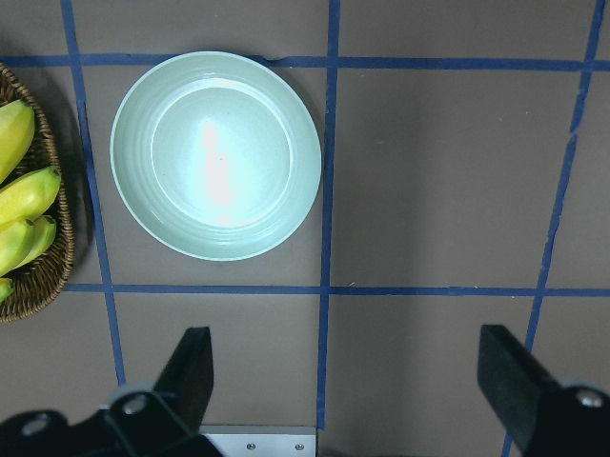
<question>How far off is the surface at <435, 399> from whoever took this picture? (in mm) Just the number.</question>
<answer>543</answer>
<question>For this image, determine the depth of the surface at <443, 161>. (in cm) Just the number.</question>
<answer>44.4</answer>
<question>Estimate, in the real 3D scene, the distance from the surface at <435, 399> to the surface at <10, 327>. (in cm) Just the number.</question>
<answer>50.5</answer>
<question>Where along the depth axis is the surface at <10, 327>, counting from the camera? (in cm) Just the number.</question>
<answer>50.6</answer>
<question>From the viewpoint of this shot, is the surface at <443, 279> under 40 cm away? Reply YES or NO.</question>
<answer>NO</answer>
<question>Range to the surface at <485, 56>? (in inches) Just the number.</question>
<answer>16.2</answer>
